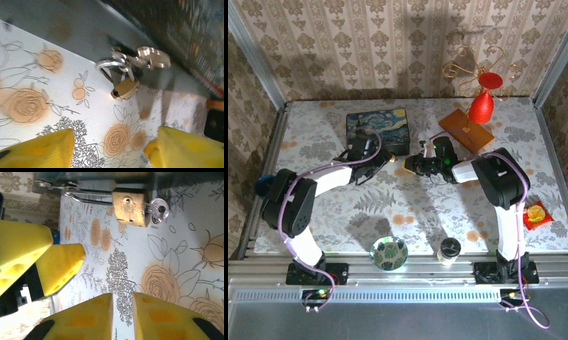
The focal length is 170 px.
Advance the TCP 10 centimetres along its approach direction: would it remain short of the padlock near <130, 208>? No
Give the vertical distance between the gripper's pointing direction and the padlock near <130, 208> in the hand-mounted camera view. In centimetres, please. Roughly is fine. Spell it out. Four centimetres up
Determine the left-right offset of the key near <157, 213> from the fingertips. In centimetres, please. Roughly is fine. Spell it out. Three centimetres right
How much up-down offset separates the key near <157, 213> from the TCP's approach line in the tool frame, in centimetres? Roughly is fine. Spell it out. Four centimetres up
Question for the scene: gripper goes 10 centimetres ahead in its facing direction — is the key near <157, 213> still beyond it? No
